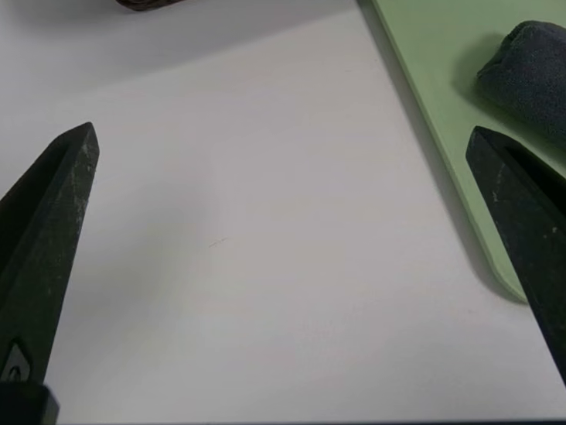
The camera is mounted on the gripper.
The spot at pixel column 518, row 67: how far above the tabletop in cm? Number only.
4.2
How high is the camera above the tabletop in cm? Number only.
30.9
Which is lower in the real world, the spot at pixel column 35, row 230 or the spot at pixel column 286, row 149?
spot at pixel column 286, row 149
